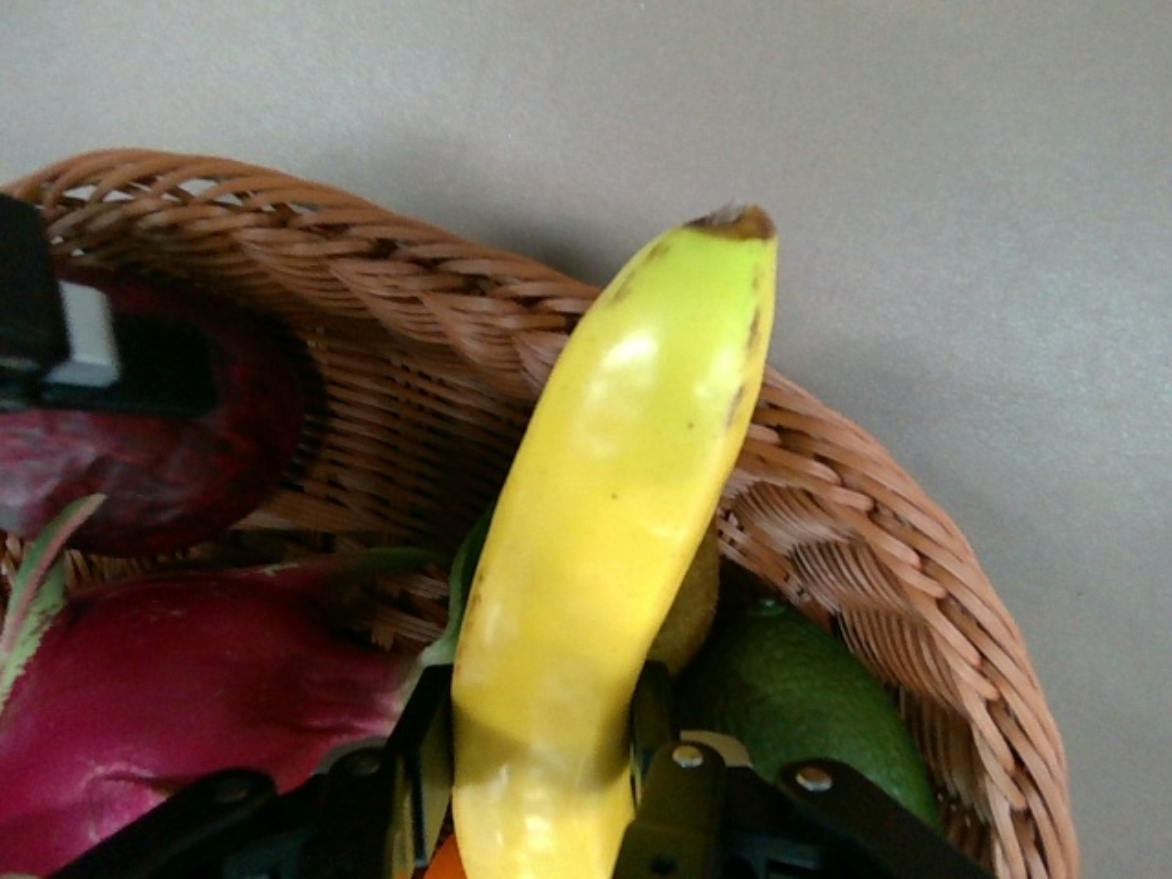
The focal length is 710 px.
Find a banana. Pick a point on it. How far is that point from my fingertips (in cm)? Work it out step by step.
Where the fingertips would meet: at (543, 700), depth ≈ 16.4 cm
Banana: at (632, 440), depth ≈ 11.7 cm
Forward = object depth - fingertip depth = 11.7 - 16.4 = -4.7 cm
Right of the fingertips ≈ 1.8 cm
Down from the fingertips ≈ -6.0 cm
Distance = sqrt(forward^2 + right^2 + down^2) = sqrt((-4.7)^2 + 1.8^2 + (-6.0)^2) = 7.8 cm
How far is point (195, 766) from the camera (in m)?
0.154
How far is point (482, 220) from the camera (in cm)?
21.8
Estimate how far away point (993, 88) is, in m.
0.181
